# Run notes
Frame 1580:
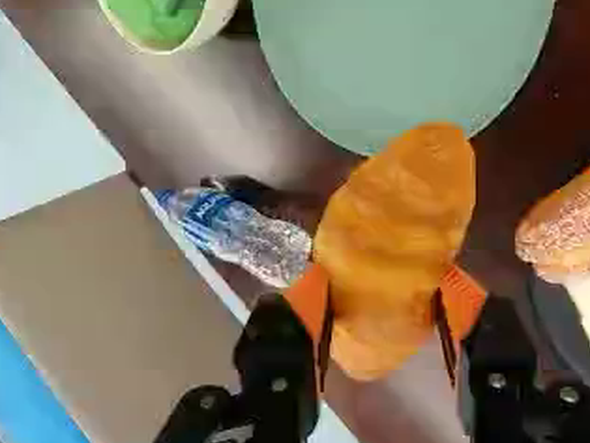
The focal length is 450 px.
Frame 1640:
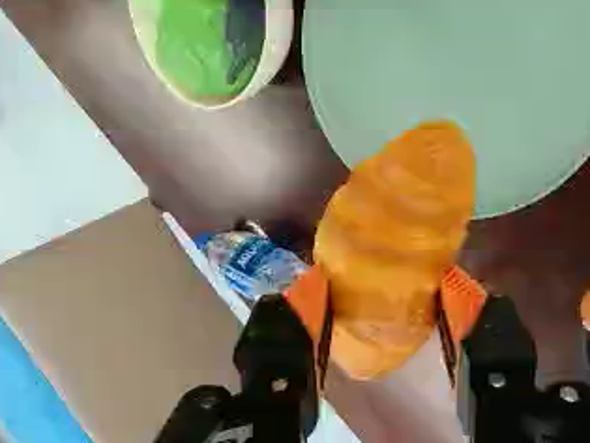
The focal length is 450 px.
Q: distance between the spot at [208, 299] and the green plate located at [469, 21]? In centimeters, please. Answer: 70.6
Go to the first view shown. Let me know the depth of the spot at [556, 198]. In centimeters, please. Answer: 26.5
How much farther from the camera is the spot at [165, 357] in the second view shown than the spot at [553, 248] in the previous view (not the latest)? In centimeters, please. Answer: 54.7
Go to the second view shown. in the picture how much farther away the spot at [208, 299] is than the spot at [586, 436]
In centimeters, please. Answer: 78.8
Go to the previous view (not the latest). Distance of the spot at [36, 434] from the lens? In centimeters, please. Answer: 219.5
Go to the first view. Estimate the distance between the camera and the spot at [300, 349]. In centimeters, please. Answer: 13.9
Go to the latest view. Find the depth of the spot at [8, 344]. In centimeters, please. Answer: 204.0
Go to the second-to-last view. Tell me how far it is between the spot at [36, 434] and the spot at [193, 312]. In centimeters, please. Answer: 177.1
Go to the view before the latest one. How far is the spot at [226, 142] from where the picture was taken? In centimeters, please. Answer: 50.6
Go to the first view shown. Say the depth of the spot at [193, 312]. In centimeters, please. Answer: 86.5
